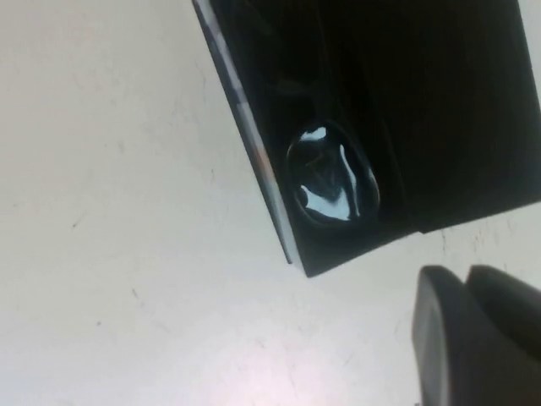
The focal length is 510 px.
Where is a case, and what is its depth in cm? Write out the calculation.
Location: (456, 101)
Endpoints: (242, 141), (526, 47)
Size in the image = √((526 - 242)² + (141 - 47)²) = 299 px
Real size ≈ 14.1 cm
Distance = focal length · real size / size in the image = 510 · 14.1 / 299 = 24.1 cm
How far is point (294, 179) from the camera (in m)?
0.246
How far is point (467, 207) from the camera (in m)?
0.255
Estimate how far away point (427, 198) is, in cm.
25.5
